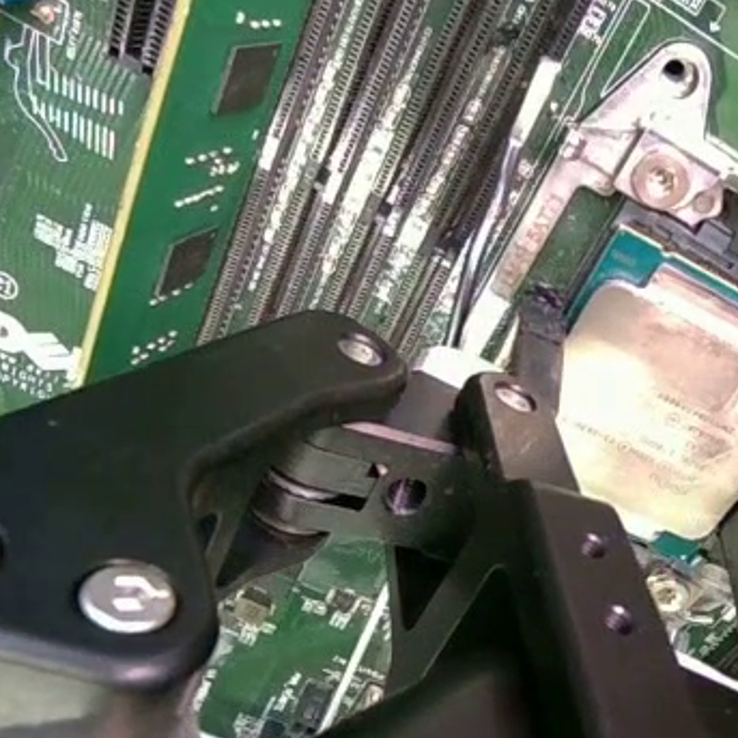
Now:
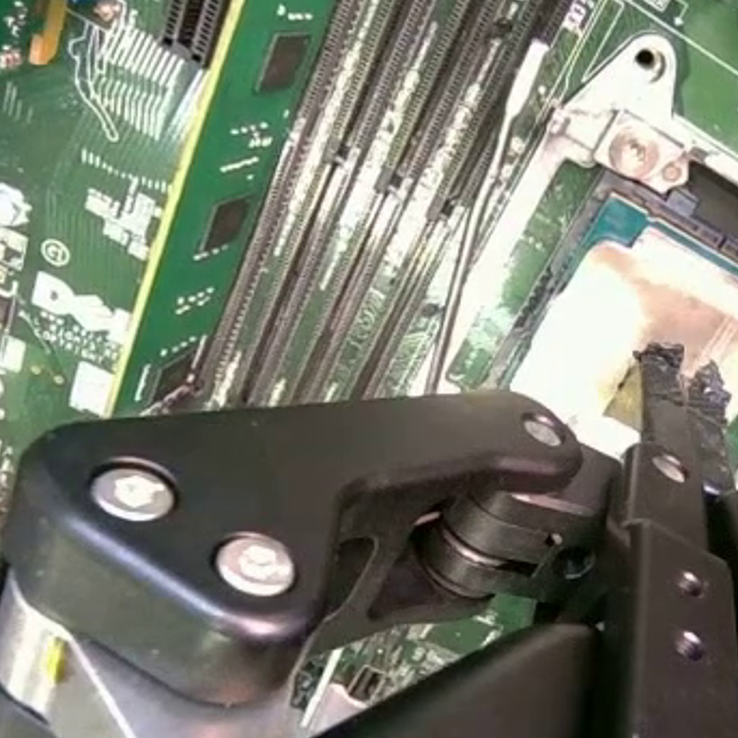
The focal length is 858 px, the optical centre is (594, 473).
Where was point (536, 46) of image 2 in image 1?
[547, 56]
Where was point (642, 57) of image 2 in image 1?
[671, 68]
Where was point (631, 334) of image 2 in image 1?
[643, 384]
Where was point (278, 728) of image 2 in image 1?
on the gripper
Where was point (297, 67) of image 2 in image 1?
[266, 82]
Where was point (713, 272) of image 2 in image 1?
out of view
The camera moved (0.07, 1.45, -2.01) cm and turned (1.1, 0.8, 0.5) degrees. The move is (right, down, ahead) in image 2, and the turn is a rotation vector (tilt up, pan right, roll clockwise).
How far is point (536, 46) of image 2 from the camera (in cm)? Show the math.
In image 1: (547, 56)
Lens distortion: small
Without the rotation = (547, 56) rotated by (-1.1, -0.8, -0.5) degrees = (532, 76)
Disparity in y = 76 - 46 = 30 px
Pixels from centre = 76 - 473 = -397 px
Depth = (focal length * move down - pixels from centre * move ahead) / disparity = (858 * 1.45 - (-397) * (-2.01)) / 30 = (1244.1 - 797.97) / 30 = 446.13 / 30 = 14.9 cm
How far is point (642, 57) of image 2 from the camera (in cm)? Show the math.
In image 1: (671, 68)
Lens distortion: small
Without the rotation = (671, 68) rotated by (-1.1, -0.8, -0.5) degrees = (655, 88)
Disparity in y = 88 - 57 = 31 px
Pixels from centre = 88 - 473 = -385 px
Depth = (focal length * move down - pixels from centre * move ahead) / disparity = (858 * 1.45 - (-385) * (-2.01)) / 31 = (1244.1 - 773.85) / 31 = 470.25 / 31 = 15.2 cm
